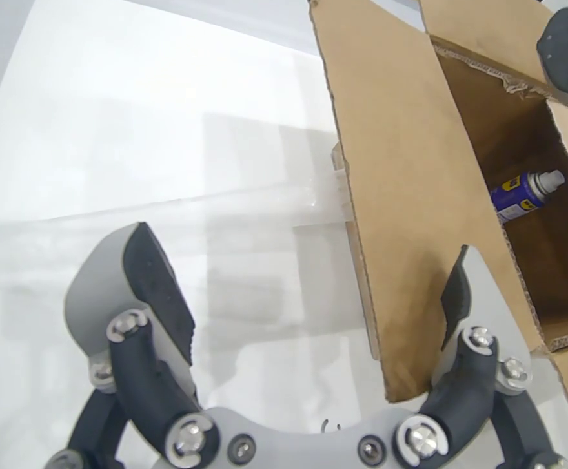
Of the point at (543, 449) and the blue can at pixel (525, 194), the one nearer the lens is the point at (543, 449).
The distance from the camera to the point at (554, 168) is 314 millimeters.
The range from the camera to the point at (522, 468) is 60 millimeters.
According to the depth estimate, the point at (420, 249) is 124 millimeters from the camera.
